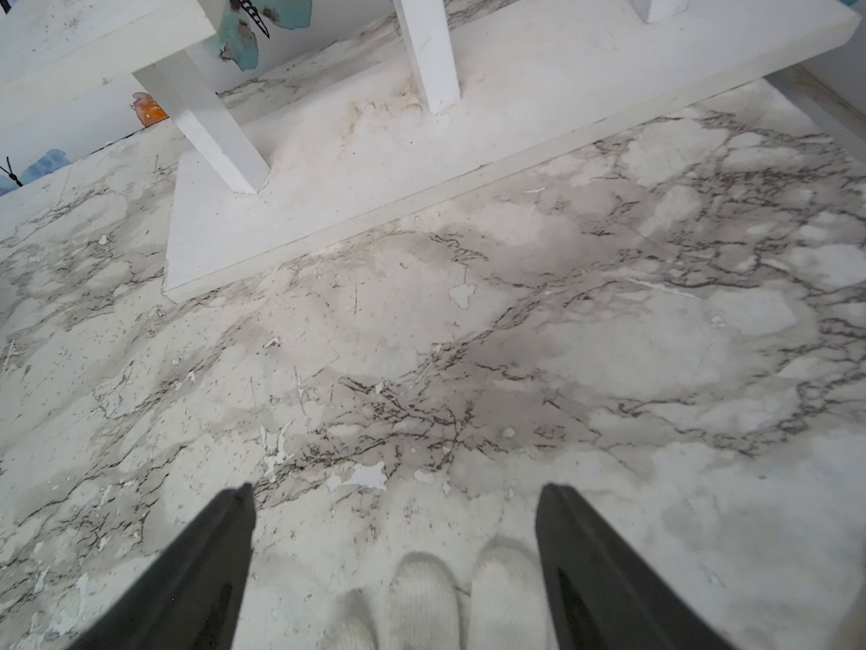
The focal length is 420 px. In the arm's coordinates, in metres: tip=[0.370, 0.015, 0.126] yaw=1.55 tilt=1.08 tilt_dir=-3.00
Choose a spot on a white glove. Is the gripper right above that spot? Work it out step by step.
White glove: at (423, 592)
Spot straight below the gripper: (461, 549)
Offset right in the picture ≈ -0.018 m
Offset up in the picture ≈ -0.014 m
Picture right, in the arm's axes = (cos(yaw), sin(yaw)) = (cos(1.55), sin(1.55)) = (0.021, 1.000)
Picture up, in the arm's axes = (-sin(yaw), cos(yaw)) = (-1.000, 0.021)
Move = offset right × picture right + offset up × picture up = -0.018 × (0.021, 1.000) + (-0.014) × (-1.000, 0.021) = (0.014, -0.018) m
New position = tip + move = (0.370, 0.015) + (0.014, -0.018) = (0.384, -0.003) m
Distance to move = √(0.014² + (-0.018)²) = 0.023 m
Lined up (within 0.02 m)? 0.023 ≥ 0.02, so no
